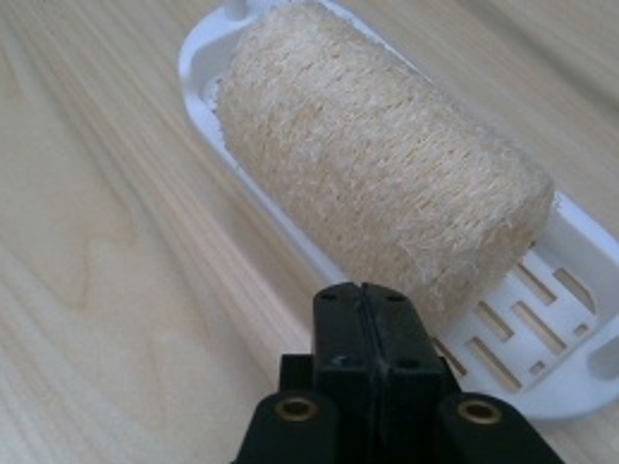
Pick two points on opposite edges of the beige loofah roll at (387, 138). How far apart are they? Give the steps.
Physical size ≈ 3.8 cm
Endpoints: (312, 238), (429, 84)
Size in the image = sqrt((429 - 312)^2 + (238 - 84)^2) = 193 px
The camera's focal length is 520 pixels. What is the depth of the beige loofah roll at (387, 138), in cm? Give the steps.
Depth = focal length * physical size / size in the image = 520 * 3.8 / 193 = 10.2 cm
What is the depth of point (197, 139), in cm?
17.2
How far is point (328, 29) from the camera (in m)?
0.117
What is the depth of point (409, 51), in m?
0.192
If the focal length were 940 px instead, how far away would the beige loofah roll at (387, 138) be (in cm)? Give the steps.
Depth = focal length * physical size / size in the image = 940 * 3.8 / 193 = 18.5 cm
